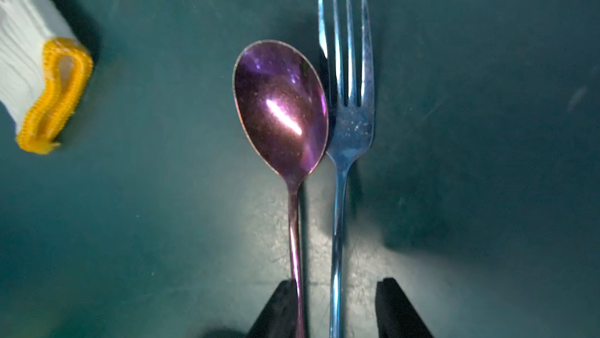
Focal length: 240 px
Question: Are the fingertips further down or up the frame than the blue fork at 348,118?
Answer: Down

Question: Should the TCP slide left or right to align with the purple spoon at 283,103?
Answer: Left

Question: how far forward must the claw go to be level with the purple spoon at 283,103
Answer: 3.1 cm

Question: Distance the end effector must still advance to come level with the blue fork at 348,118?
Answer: 3.5 cm

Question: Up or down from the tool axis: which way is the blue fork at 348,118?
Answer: Up

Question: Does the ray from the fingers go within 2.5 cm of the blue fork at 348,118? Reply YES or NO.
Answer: NO

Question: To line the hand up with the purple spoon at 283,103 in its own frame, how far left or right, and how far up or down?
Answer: Left: 1.9 cm and up: 6.6 cm

